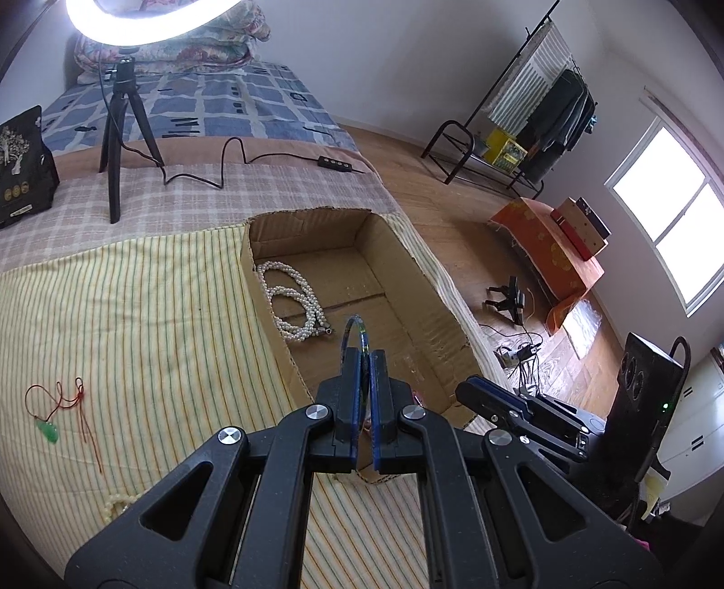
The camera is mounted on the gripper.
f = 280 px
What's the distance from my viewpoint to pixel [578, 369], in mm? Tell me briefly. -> From where the picture was taken, pixel [578, 369] is about 1174 mm away.
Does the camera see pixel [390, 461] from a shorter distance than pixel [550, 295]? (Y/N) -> Y
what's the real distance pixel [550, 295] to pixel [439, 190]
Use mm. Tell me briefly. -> Pixel [550, 295] and pixel [439, 190] are 912 mm apart.
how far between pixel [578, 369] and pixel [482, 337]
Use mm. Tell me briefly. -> Measured point to point, pixel [578, 369] and pixel [482, 337] are 1359 mm apart.
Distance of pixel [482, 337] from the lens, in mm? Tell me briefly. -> The estimated depth of pixel [482, 337] from the camera is 391 mm.
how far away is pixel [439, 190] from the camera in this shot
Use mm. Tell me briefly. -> Pixel [439, 190] is at a depth of 1561 mm.
